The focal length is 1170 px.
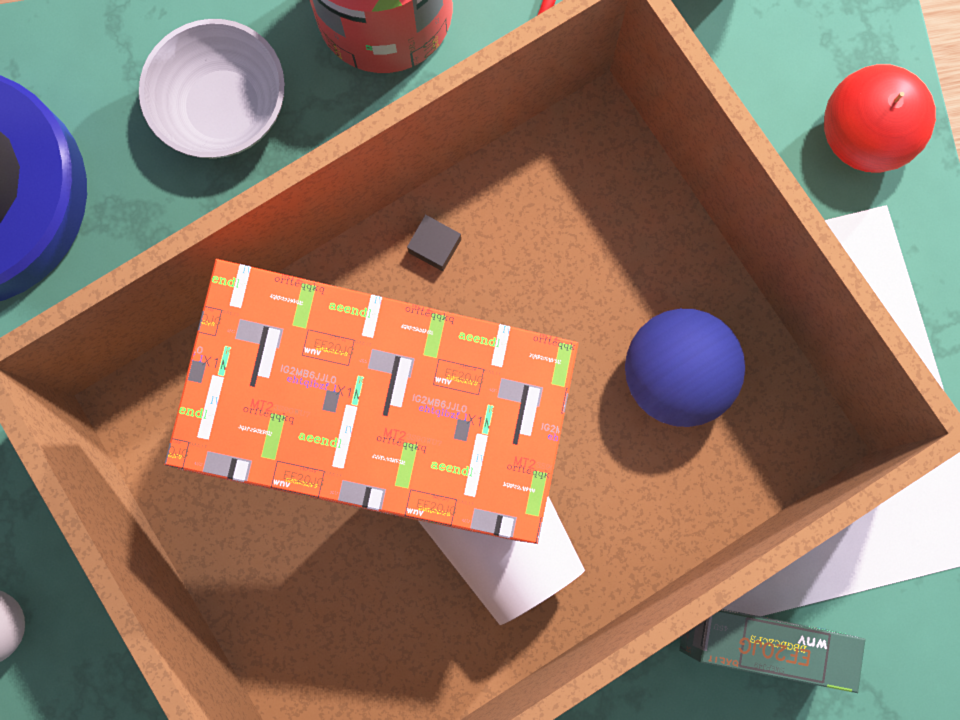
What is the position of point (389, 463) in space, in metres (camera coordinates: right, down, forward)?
(-0.042, 0.048, 0.543)

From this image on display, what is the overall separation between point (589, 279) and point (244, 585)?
271 millimetres

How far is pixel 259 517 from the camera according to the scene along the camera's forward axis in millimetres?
683

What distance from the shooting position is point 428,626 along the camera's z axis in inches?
26.48

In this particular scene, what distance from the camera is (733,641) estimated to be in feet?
1.987

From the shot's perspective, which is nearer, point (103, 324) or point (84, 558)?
point (84, 558)

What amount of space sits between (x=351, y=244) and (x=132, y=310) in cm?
14.4

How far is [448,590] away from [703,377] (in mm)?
191

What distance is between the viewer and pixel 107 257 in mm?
711

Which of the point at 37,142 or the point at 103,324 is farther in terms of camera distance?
the point at 37,142

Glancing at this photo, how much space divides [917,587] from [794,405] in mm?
126

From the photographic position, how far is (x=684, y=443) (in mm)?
688

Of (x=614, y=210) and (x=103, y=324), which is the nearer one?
(x=103, y=324)

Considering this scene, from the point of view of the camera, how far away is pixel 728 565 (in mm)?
600

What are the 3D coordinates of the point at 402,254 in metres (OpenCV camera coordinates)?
(-0.047, -0.064, 0.707)

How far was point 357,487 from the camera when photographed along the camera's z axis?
1.771 feet

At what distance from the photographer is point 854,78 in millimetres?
679
